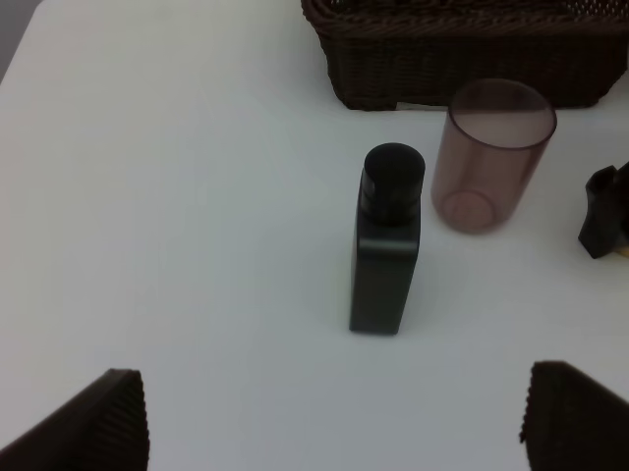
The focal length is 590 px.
Which sideways error, left or right from the camera's view, does the gripper have when the mauve cup is the reference? Left
Is the mauve cup lost if only the left half of the frame is kept? Yes
